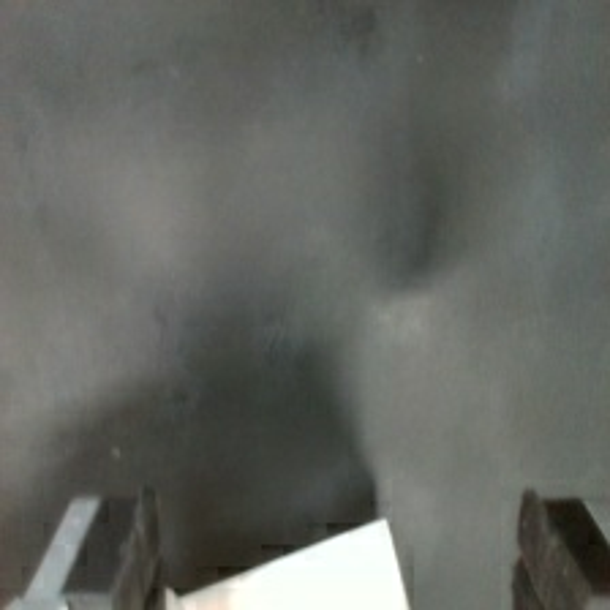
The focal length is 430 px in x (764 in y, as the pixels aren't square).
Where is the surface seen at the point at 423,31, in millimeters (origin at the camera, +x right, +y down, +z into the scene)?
(24, -31, 89)

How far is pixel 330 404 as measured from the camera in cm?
10.9

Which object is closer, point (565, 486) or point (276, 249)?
point (276, 249)

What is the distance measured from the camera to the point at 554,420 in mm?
122

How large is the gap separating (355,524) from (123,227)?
72mm

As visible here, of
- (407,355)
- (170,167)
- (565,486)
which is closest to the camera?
(170,167)

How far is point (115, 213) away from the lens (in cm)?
8.8

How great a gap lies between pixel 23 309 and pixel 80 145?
2.4 cm

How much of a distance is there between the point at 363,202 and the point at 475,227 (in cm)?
2.8

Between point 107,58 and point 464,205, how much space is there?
0.255 feet

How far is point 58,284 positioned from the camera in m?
0.09

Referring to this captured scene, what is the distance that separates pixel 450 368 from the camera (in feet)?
0.37

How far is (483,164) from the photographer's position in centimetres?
9.9

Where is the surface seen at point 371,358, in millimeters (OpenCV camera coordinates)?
(16, 8, 107)

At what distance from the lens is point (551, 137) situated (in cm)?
10.0

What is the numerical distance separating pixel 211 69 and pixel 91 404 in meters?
0.05

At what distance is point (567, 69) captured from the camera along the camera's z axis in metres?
0.10

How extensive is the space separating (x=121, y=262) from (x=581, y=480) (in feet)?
0.43

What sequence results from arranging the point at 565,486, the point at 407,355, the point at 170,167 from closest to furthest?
the point at 170,167 < the point at 407,355 < the point at 565,486

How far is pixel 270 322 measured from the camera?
0.329 ft

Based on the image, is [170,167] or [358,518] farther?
[358,518]

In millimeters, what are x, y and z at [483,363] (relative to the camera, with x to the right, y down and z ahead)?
(46, 9, 113)
